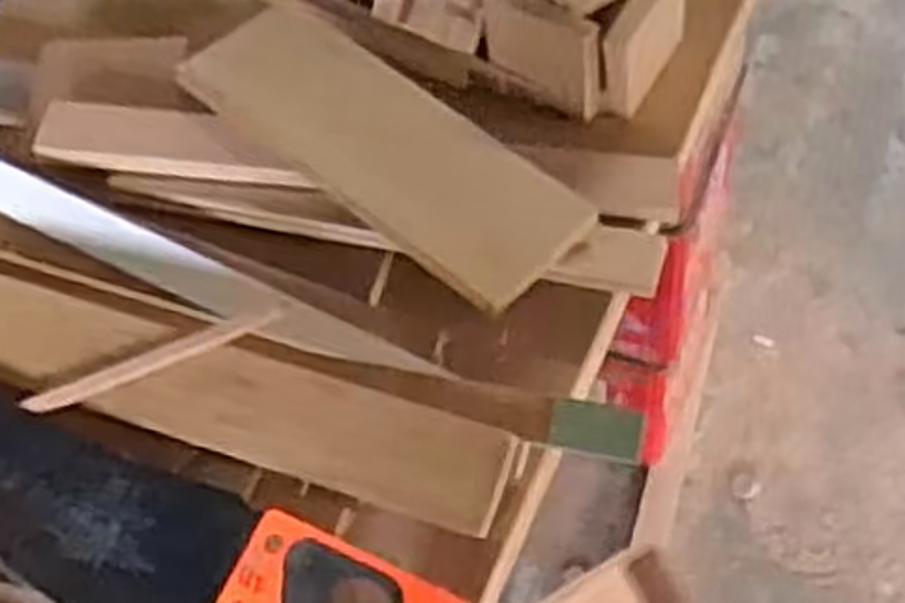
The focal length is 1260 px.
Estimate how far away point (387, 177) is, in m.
0.806
